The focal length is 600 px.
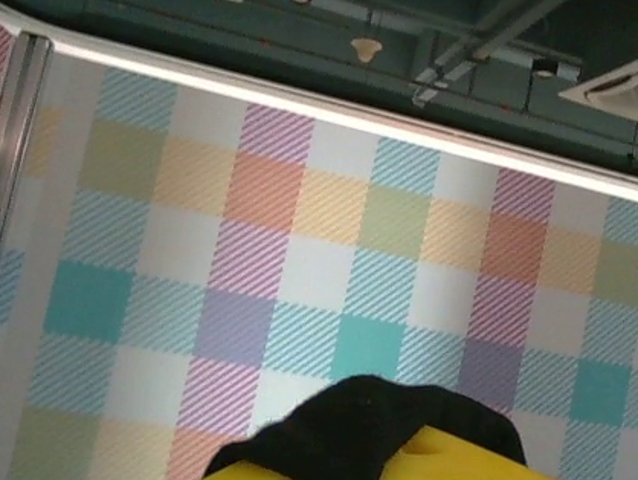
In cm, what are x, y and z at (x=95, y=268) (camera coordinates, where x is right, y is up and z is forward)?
(-26.5, -3.3, 73.8)

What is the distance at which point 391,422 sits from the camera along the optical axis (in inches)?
3.24

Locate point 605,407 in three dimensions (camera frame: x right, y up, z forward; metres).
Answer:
(0.409, -0.240, 0.831)

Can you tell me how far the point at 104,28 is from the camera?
3.664 metres

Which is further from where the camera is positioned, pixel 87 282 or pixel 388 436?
pixel 87 282

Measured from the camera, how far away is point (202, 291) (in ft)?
2.479

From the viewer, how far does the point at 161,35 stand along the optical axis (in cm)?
367.8

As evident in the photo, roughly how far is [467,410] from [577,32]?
376.3 centimetres

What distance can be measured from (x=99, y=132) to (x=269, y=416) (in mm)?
405

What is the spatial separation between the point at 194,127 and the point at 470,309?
43.1 centimetres

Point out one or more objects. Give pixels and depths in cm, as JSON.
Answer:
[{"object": "t-shirt", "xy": [347, 424], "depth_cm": 8.2}]

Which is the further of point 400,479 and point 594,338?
point 594,338

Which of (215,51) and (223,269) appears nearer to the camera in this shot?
(223,269)

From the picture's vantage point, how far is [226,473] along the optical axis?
0.074 metres

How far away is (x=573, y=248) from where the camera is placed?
822mm

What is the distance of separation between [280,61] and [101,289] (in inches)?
125.53

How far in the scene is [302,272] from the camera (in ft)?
2.533

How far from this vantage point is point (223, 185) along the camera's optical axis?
29.82 inches
